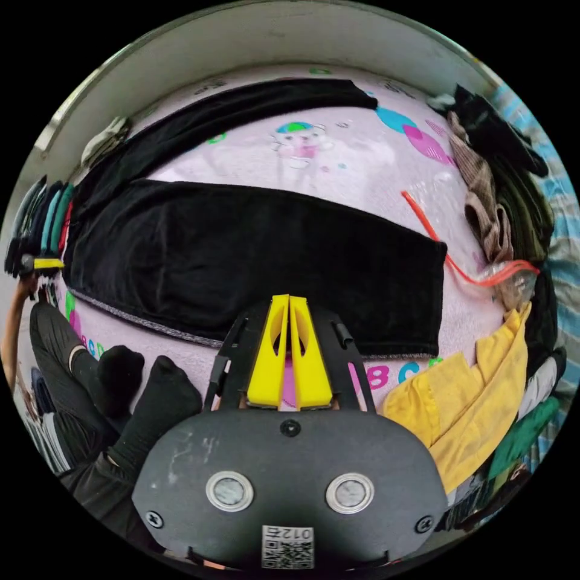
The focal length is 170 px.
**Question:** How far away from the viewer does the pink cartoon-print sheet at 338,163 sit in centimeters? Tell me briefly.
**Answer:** 26.8 cm, roughly.

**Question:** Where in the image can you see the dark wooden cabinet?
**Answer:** I can't find the dark wooden cabinet in this picture.

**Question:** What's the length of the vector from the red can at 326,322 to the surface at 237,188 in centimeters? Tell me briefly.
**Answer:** The camera can't see the red can from here.

